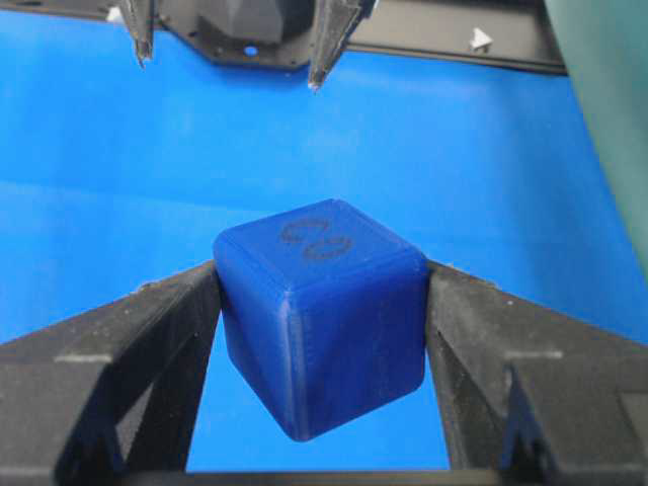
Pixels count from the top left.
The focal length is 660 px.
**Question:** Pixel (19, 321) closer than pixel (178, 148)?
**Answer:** Yes

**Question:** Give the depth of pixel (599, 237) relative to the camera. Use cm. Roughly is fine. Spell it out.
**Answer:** Sixty-one centimetres

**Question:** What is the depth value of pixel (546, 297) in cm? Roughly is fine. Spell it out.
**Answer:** Fifty-six centimetres

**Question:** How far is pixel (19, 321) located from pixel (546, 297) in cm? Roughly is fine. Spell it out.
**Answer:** Forty-two centimetres

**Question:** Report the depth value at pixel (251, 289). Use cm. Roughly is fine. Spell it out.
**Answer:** Fifteen centimetres

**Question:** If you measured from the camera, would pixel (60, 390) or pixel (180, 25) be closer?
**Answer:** Pixel (60, 390)

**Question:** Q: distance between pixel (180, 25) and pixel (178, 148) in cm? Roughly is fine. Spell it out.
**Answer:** Sixteen centimetres

